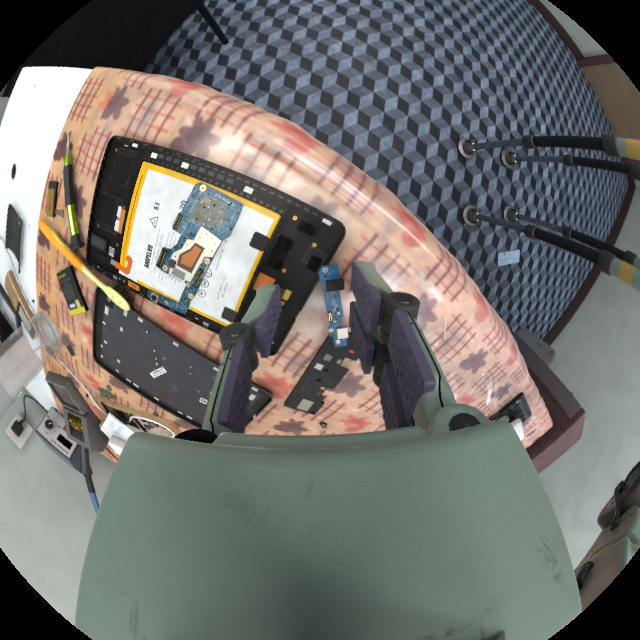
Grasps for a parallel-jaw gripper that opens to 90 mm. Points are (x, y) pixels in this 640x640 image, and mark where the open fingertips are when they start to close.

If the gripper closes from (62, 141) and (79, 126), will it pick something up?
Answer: No

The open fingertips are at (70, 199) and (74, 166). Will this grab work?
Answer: No

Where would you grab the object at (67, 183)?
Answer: [[62, 200], [84, 182]]

